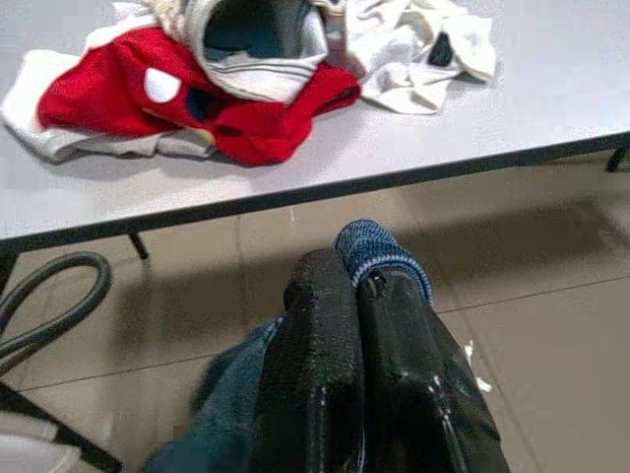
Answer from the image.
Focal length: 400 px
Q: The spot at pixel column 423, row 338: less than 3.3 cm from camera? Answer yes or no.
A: no
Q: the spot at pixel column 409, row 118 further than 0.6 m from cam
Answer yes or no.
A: no
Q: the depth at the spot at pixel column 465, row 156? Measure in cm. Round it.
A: 31 cm
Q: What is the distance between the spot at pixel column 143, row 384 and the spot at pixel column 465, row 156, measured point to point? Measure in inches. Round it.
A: 33 in
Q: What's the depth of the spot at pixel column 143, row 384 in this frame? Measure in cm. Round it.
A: 86 cm
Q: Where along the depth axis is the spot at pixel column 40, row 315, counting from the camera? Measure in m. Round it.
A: 0.98 m
